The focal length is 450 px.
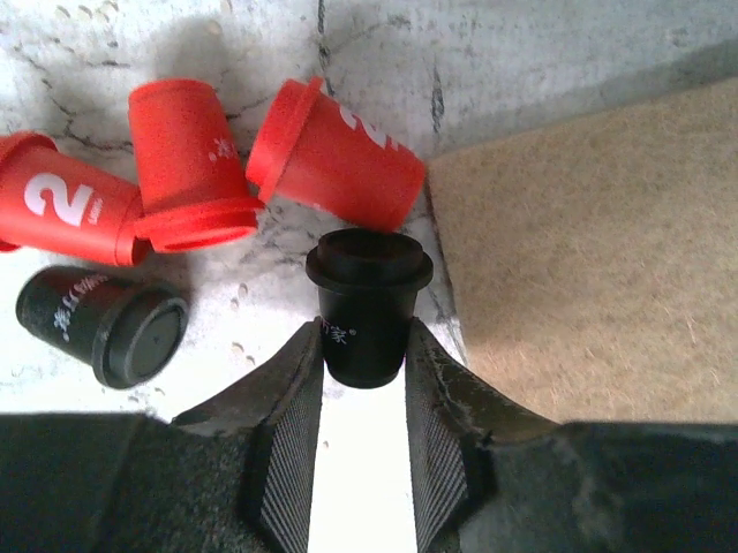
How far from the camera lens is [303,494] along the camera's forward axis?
9.1cm

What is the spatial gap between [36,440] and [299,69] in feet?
0.422

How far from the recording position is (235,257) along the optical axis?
15.4 centimetres

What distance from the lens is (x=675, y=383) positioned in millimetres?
150

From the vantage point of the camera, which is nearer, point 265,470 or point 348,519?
point 265,470

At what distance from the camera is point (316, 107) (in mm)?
112

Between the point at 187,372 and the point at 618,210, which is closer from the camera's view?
the point at 618,210

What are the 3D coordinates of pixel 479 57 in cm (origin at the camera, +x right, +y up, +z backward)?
(3.2, 6.6, -13.4)

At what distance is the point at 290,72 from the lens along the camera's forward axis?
0.450 feet

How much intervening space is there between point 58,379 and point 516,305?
6.69 inches

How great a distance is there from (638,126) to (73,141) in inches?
6.89

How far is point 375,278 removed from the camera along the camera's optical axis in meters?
0.118

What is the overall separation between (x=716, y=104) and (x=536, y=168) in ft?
0.168

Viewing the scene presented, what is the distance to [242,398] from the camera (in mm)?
84

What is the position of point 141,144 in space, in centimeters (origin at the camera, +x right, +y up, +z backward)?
(-6.2, 3.6, -12.1)

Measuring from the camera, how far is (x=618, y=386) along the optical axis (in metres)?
0.152

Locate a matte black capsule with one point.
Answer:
(367, 277)

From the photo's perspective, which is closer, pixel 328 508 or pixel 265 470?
pixel 265 470
